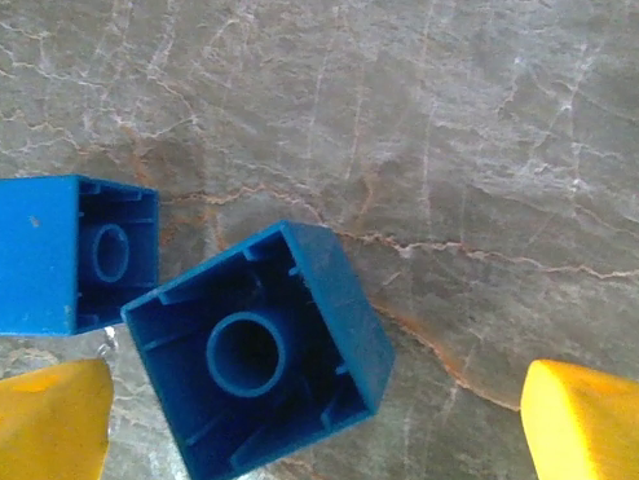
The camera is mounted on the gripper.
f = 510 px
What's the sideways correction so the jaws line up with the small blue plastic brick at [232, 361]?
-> Left by 1.5 cm.
